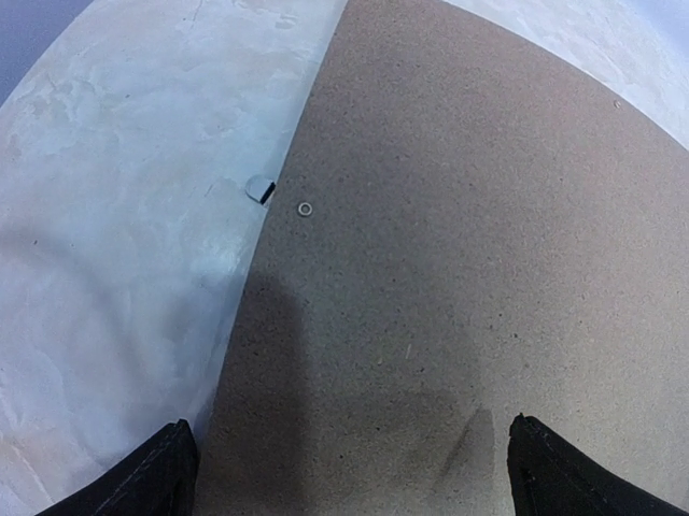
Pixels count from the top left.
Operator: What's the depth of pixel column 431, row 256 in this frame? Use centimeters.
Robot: About 11.5 centimeters.
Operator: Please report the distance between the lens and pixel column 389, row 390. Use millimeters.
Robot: About 106 millimeters.
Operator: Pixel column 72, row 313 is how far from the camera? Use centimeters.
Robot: About 9.7 centimeters.
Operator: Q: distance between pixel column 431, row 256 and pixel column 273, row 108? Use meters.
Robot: About 0.071 meters.
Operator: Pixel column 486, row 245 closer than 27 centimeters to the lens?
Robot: Yes.
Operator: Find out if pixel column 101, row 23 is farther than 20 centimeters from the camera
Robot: No.
